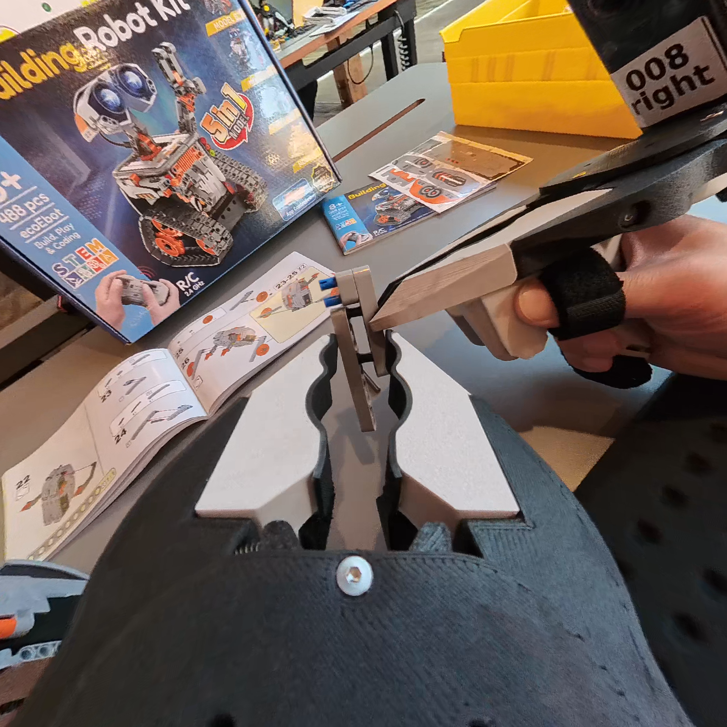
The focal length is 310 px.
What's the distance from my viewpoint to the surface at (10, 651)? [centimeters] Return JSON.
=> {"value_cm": 14.1}
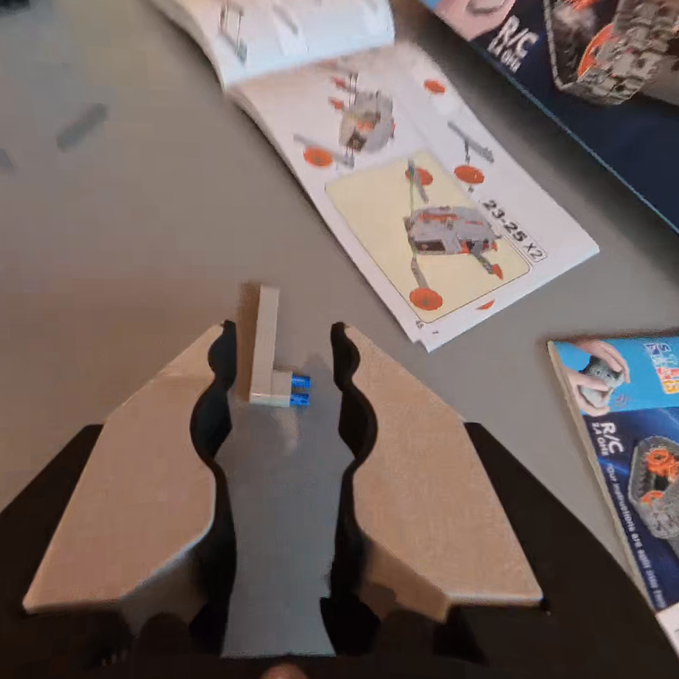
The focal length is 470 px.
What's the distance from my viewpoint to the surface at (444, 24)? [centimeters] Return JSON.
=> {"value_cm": 34.3}
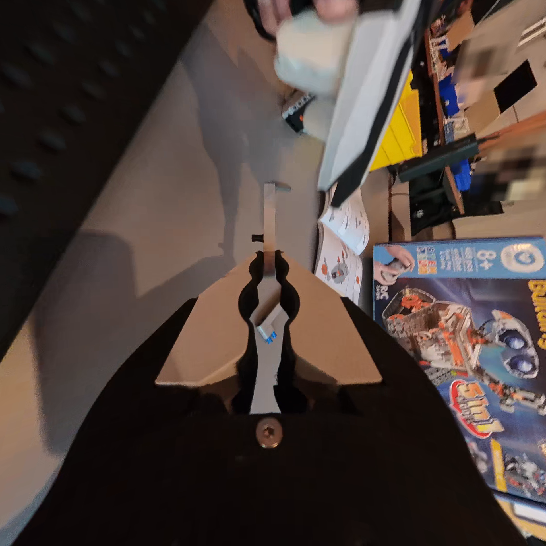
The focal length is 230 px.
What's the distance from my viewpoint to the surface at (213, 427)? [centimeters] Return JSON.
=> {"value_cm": 5.1}
